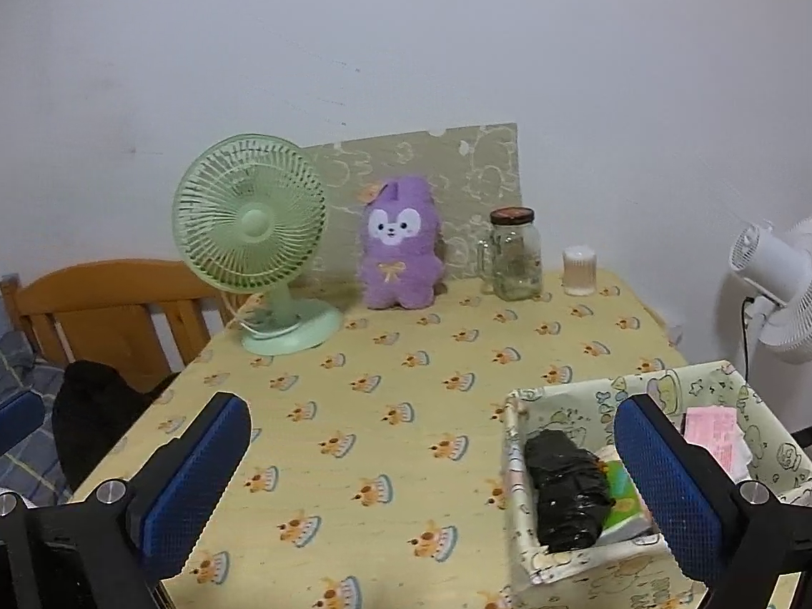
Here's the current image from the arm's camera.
Query: If the camera panned right, would the pink packet at (710, 427)'s distance from the centre of the view grow?
Result: no
Query: A person stands opposite the camera, facing it. Is 'reach left from the purple plush toy' the right advice for getting the pink packet at (710, 427)?
Result: yes
Query: Of the two sideways gaps around the white floor fan, is the gap to the left border the smaller one?
Result: no
Query: Looking from the bottom of the picture upward, is the pink packet at (710, 427) seen later than the white floor fan?
Result: no
Query: If a tracker's offset is estimated x minus true x (rightward positive), and it put the estimate on the purple plush toy when the truth was the white floor fan, is the offset negative or positive?
Result: negative
Query: Would the yellow cartoon-print fabric bin at (627, 575) appear on the right or left if this photo were shown mirrored?
Result: left
